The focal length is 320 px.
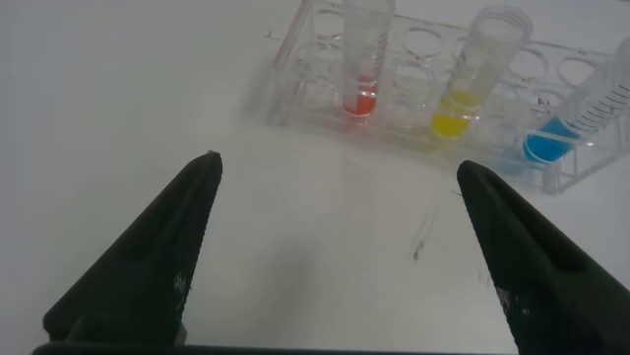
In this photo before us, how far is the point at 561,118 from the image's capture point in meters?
0.214

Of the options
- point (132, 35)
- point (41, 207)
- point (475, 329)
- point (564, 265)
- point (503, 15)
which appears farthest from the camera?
point (132, 35)

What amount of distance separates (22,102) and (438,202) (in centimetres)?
40.4

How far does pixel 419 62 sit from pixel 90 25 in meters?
0.357

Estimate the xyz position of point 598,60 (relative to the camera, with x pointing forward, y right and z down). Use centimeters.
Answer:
(31.2, 28.2, -11.8)

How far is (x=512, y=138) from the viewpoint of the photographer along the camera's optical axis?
0.261m

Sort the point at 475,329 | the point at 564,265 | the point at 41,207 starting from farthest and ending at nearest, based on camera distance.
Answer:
the point at 41,207, the point at 475,329, the point at 564,265

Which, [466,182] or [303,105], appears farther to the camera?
[303,105]

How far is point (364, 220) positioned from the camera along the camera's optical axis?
0.253 meters

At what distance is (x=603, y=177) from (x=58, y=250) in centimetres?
45.0

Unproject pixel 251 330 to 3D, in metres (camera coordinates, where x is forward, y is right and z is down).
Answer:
(0.225, -0.043, 0.106)

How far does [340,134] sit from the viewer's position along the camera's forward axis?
0.285 metres

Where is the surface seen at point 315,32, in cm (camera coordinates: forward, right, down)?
(33.4, 0.3, -15.6)

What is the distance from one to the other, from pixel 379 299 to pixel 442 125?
0.453 ft

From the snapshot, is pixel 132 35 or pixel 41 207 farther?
pixel 132 35

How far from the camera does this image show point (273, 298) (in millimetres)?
233

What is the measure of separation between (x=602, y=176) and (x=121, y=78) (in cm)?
45.0

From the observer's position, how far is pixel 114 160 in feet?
0.930

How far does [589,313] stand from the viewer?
66mm

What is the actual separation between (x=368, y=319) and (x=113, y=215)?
0.219 m

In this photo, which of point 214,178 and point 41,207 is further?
point 41,207

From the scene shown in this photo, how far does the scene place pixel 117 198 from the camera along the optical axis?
0.269 meters

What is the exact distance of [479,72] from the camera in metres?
0.198
